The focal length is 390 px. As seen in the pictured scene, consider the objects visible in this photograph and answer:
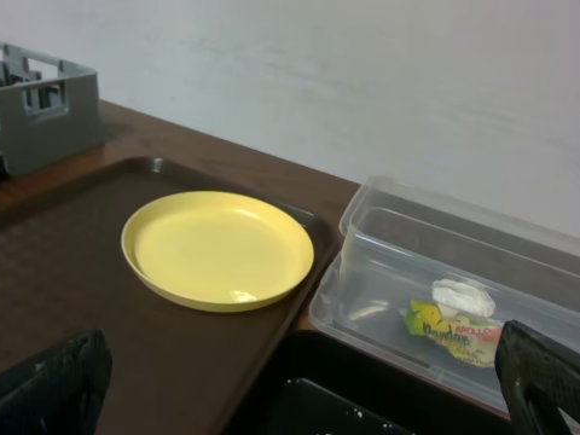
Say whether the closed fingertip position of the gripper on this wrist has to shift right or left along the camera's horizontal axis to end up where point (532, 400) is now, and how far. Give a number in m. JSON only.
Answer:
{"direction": "right", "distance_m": 0.048}

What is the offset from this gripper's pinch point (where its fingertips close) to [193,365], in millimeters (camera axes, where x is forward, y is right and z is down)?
(186, -70, 72)

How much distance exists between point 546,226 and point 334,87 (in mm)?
359

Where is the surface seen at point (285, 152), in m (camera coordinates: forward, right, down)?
(0.641, -0.007, -0.106)

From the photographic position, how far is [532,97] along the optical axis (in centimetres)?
48.6

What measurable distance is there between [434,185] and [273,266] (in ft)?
1.013

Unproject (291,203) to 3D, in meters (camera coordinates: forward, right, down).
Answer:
(0.497, 0.002, -0.018)

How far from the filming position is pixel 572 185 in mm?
509

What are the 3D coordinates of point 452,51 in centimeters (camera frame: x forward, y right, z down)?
(49.9, 21.0, -21.5)

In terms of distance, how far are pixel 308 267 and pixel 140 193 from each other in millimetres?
227

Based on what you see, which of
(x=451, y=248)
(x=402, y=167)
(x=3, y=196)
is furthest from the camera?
(x=402, y=167)

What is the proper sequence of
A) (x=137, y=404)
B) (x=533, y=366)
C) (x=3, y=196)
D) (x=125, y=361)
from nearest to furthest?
(x=533, y=366) → (x=137, y=404) → (x=125, y=361) → (x=3, y=196)

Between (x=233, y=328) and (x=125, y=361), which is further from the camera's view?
(x=233, y=328)

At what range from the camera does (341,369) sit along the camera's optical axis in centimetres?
29.5

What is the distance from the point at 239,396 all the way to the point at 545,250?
0.303 meters

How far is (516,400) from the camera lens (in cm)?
8.2

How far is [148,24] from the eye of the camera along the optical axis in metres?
0.638

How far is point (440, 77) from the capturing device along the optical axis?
20.31 inches

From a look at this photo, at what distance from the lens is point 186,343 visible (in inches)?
11.69

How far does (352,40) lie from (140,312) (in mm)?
441

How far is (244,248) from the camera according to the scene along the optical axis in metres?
0.410

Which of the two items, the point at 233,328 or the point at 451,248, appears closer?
the point at 233,328

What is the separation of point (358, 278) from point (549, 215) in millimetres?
378

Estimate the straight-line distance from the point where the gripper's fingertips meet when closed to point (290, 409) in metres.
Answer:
0.194

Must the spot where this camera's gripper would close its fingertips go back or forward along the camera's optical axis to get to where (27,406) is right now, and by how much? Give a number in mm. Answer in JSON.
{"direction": "back", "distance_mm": 24}

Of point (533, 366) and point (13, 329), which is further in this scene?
point (13, 329)

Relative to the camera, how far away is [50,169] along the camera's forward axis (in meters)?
0.482
